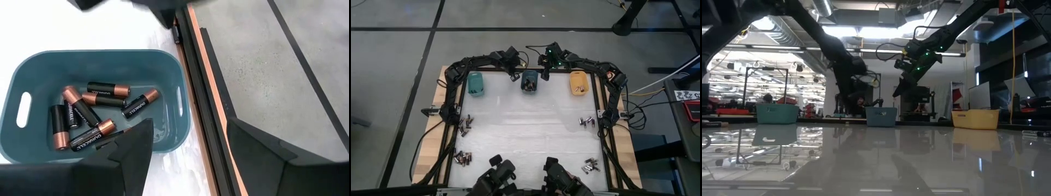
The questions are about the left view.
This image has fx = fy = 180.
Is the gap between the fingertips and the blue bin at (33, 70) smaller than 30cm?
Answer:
yep
